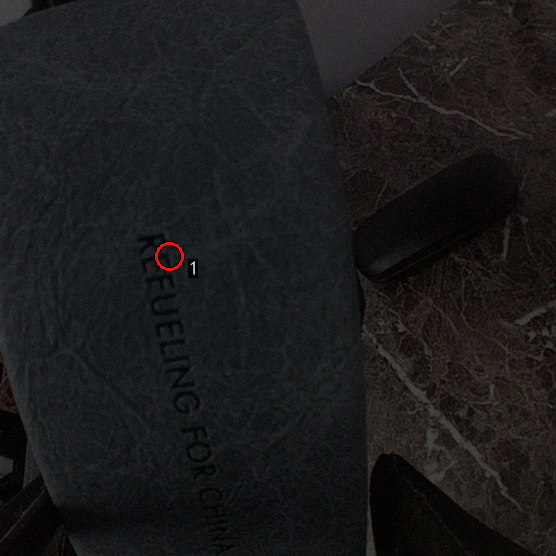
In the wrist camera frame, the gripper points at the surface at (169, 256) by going up.
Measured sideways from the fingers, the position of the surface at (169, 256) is 1.0 centimeters left.
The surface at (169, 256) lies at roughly 6.5 centimeters from the camera.
